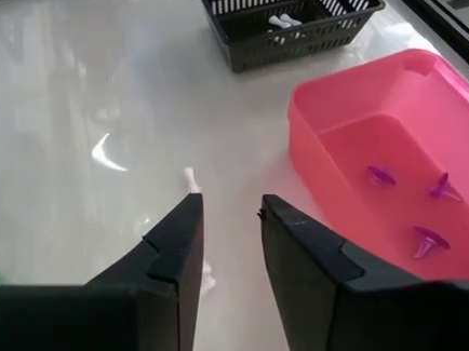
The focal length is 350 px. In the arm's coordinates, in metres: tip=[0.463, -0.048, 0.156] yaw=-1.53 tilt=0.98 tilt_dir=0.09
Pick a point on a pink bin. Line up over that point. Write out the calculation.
Pink bin: at (394, 115)
Where the gripper would land: (238, 314)
Error right in the picture ≈ 0.145 m
Error up in the picture ≈ 0.159 m
Picture right, in the arm's axes = (cos(yaw), sin(yaw)) = (cos(-1.53), sin(-1.53)) = (0.041, -0.999)
Picture up, in the arm's axes = (-sin(yaw), cos(yaw)) = (0.999, 0.041)
Move = error right × picture right + error up × picture up = 0.145 × (0.041, -0.999) + 0.159 × (0.999, 0.041) = (0.165, -0.138) m
Goal = tip + move = (0.463, -0.048) + (0.165, -0.138) = (0.628, -0.186) m
Distance to move = √(0.165² + (-0.138)²) = 0.215 m
Lined up before moving (within 0.02 m)? 0.215 ≥ 0.02, so no
